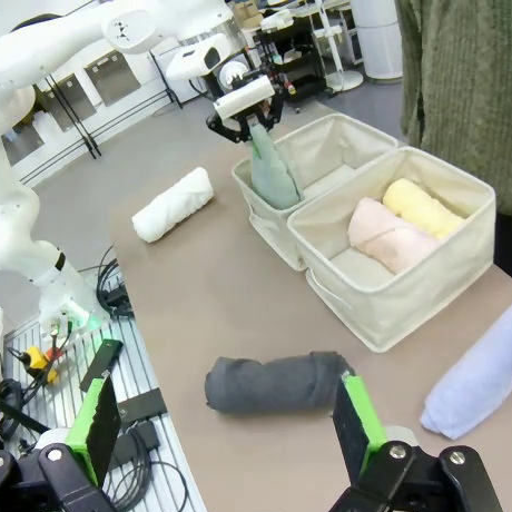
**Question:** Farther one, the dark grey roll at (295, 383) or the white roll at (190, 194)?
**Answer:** the white roll

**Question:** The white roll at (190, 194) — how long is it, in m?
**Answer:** about 0.216 metres

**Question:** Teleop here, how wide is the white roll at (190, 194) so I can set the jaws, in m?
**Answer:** about 0.079 metres

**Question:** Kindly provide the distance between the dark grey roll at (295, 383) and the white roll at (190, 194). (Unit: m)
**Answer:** about 0.576 metres

